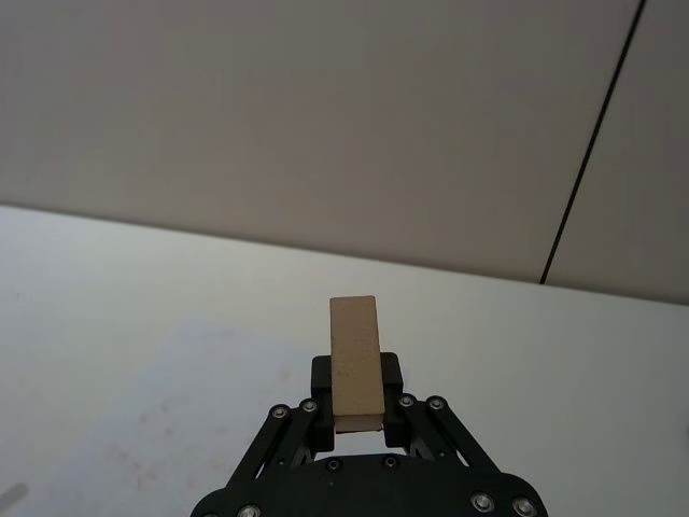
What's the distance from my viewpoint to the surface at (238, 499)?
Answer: The surface at (238, 499) sits about 10.2 centimeters away.
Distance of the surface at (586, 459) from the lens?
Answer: Around 29.1 centimeters.
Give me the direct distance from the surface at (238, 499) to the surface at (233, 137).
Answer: My estimate is 38.8 centimeters.
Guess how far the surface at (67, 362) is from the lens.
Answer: It's roughly 35.8 centimeters from the lens.
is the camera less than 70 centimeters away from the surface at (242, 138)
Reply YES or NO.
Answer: YES
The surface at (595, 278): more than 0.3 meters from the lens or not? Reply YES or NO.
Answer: YES
